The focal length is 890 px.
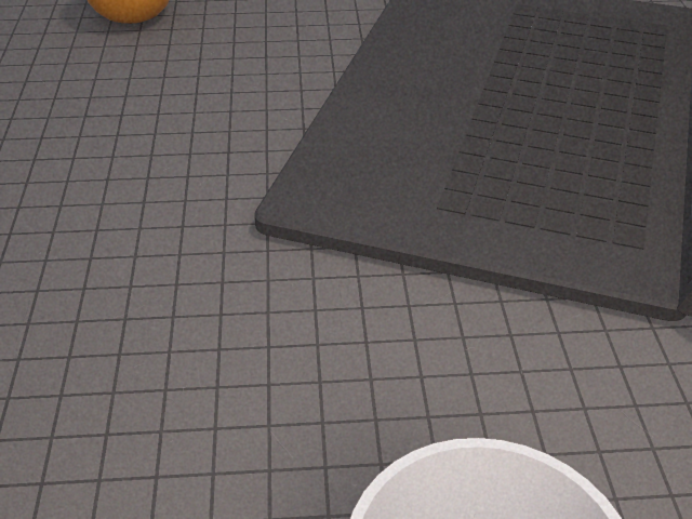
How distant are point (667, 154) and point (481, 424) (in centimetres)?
23.3

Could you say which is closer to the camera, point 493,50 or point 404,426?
point 404,426

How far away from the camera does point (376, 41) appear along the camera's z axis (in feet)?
2.082

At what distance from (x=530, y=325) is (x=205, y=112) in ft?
0.876

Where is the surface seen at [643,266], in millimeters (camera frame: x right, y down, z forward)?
(153, 4, 456)

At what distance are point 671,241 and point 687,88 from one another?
6.52 inches

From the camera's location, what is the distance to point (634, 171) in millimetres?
516

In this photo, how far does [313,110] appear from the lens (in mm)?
588

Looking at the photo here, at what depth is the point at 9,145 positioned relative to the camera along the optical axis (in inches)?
21.91

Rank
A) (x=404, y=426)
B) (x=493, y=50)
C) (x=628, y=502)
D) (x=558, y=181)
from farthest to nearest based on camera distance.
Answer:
1. (x=493, y=50)
2. (x=558, y=181)
3. (x=404, y=426)
4. (x=628, y=502)

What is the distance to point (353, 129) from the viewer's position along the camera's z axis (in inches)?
21.66

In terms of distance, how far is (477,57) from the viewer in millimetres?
618

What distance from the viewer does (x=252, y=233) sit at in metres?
0.493

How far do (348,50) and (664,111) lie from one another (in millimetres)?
225

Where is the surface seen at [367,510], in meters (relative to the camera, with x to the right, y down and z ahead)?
(0.005, 0.065, 0.231)

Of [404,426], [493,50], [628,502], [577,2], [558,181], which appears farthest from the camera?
[577,2]

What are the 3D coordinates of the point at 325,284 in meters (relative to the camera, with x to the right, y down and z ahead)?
(-0.010, 0.013, 0.462)

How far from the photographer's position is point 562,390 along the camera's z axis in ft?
1.344

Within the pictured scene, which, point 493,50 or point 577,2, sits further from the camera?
point 577,2

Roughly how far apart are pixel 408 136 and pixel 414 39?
0.125 metres

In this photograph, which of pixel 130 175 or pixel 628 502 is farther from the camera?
pixel 130 175

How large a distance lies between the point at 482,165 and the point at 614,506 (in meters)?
0.224

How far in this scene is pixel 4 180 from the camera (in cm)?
52.9
